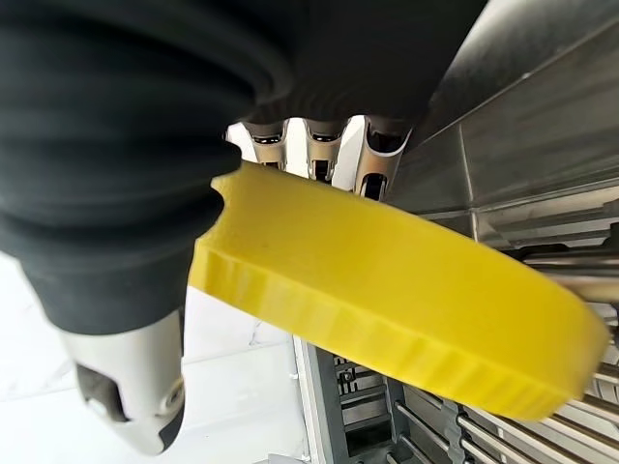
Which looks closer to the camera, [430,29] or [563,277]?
[430,29]

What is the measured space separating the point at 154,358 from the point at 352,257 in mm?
62

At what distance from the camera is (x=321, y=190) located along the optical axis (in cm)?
10.1

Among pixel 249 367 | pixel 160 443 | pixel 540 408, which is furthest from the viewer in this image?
pixel 249 367

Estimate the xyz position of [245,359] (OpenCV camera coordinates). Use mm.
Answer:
(-78, 171, 478)

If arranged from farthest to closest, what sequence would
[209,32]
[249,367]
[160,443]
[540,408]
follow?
[249,367] → [540,408] → [160,443] → [209,32]

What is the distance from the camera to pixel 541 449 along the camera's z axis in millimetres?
187

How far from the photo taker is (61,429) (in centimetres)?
42.8

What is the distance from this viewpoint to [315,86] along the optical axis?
7.8cm

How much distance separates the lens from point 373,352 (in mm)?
102

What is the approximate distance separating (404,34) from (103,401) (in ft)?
0.34

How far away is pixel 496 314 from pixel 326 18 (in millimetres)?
93

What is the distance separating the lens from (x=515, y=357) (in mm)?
98

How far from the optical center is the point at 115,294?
0.06m

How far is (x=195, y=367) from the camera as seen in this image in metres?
0.46

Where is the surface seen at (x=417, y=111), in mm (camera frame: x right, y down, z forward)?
(38, -43, 95)

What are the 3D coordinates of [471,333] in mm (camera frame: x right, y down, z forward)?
(55, 26, 96)

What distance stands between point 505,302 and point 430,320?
2.3 cm

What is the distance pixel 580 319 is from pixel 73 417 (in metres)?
0.57

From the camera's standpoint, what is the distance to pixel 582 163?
5.25 inches

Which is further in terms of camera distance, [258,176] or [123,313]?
[258,176]

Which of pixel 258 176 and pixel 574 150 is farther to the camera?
pixel 574 150

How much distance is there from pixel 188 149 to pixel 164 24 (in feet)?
0.06
